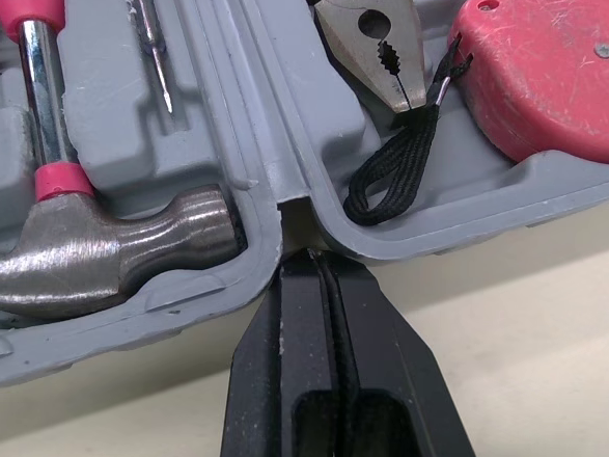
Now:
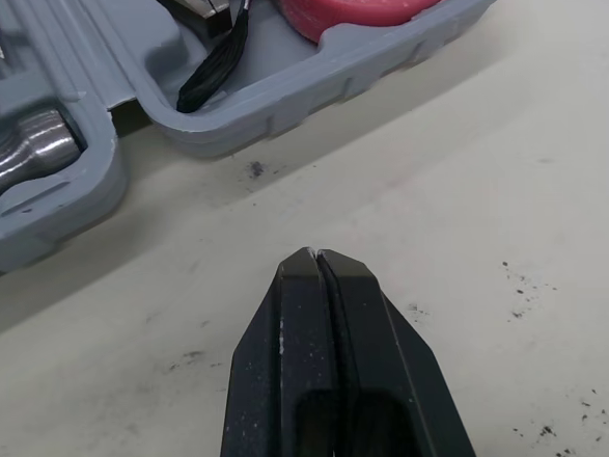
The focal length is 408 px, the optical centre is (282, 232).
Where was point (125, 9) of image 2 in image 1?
[309, 84]
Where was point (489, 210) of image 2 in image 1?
out of view
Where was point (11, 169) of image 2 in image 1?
[163, 247]
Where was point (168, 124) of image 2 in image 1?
[342, 240]
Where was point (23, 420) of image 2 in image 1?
out of view
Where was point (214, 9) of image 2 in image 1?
[407, 103]
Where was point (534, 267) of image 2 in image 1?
out of view
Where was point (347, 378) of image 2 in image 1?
on the gripper
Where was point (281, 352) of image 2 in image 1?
on the gripper
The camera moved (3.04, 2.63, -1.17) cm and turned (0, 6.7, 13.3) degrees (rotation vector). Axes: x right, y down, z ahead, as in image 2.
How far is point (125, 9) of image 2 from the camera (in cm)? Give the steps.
Same point in image 1: (309, 84)
Lens distortion: small
Corrected for the turn = (309, 84) rotated by (0, -6.7, -13.3) degrees = (227, 87)
Parallax in x = 227 - 125 = 102 px
Pixels from centre = 227 - 282 = -55 px
Depth = (focal length * move right - pixels from centre * move ahead) / parallax = (408 * 3.04 - (-55) * (-1.17)) / 102 = (1240.32 - 64.35) / 102 = 1175.97 / 102 = 11.5 cm
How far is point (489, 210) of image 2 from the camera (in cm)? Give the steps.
Same point in image 1: out of view, so can't triangulate
Estimated depth: about 12.2 cm
